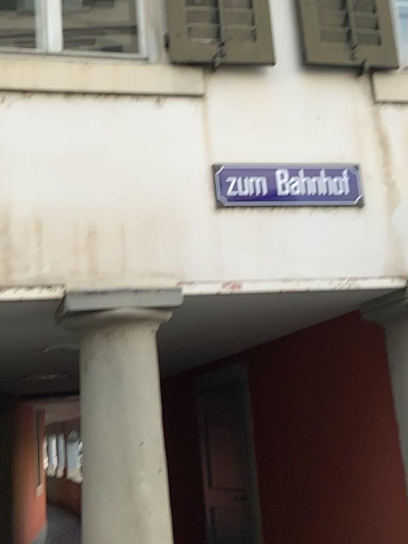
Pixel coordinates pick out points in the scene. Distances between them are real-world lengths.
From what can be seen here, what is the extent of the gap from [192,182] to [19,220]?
2.62 ft

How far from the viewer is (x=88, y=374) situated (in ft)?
11.8

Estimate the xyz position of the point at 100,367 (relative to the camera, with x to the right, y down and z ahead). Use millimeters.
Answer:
(-440, 400, 3534)

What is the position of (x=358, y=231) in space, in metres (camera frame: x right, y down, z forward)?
(0.74, -0.19, 3.93)

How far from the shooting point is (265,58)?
3.97m

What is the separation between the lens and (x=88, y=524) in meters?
3.43

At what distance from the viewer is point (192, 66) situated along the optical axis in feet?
12.6

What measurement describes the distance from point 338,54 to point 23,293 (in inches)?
77.1

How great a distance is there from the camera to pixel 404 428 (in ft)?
13.6

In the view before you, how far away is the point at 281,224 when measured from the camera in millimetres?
3826

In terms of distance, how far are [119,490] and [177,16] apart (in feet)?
7.07

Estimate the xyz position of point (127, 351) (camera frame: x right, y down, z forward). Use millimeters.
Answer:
(-325, 334, 3521)

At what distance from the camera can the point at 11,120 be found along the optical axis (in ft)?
11.8

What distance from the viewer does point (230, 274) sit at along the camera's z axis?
3.71m

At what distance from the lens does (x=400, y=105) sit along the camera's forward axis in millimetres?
4142
